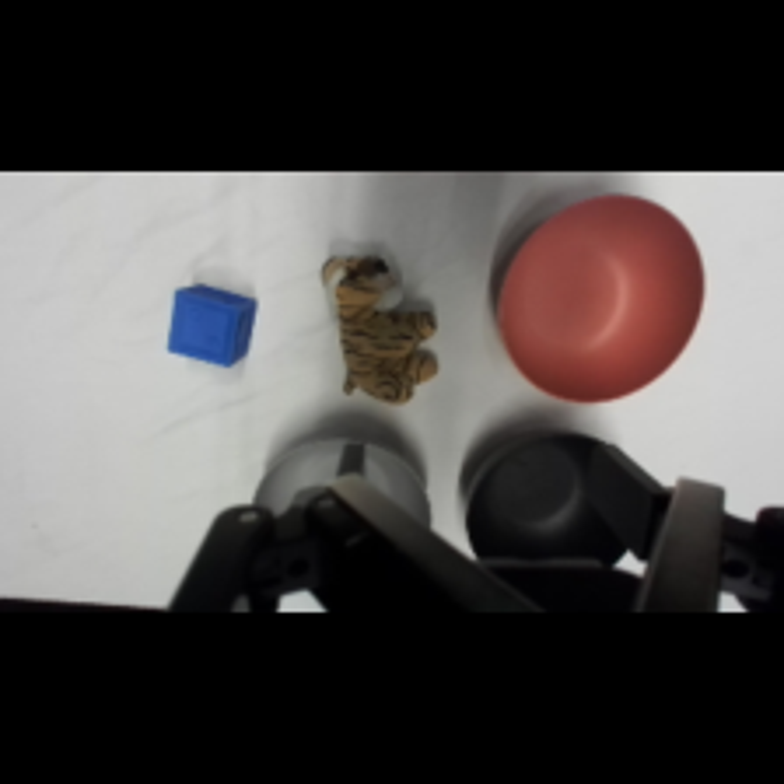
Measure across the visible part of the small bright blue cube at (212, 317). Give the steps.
True span ≈ 5.9 cm
Endpoints: (203, 357), (219, 292)
Apparent span = √((219 - 203)² + (357 - 292)²) = 67 px
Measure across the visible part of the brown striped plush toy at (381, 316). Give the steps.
True span ≈ 12.8 cm
Endpoints: (369, 259), (401, 402)
Apparent span = √((401 - 369)² + (402 - 259)²) = 147 px
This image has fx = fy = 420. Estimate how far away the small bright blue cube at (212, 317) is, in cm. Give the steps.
Distance from the camera = focal length · true span / apparent span = 420 · 5.9 / 67 = 37.0 cm
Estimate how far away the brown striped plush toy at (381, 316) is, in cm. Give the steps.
Distance from the camera = focal length · true span / apparent span = 420 · 12.8 / 147 = 36.6 cm
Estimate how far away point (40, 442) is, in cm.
44.7
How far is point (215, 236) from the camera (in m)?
0.395
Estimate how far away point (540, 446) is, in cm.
46.3
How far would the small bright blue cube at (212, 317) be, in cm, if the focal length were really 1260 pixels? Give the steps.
Distance from the camera = focal length · true span / apparent span = 1260 · 5.9 / 67 = 111.0 cm
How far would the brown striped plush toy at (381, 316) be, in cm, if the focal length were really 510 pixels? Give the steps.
Distance from the camera = focal length · true span / apparent span = 510 · 12.8 / 147 = 44.4 cm
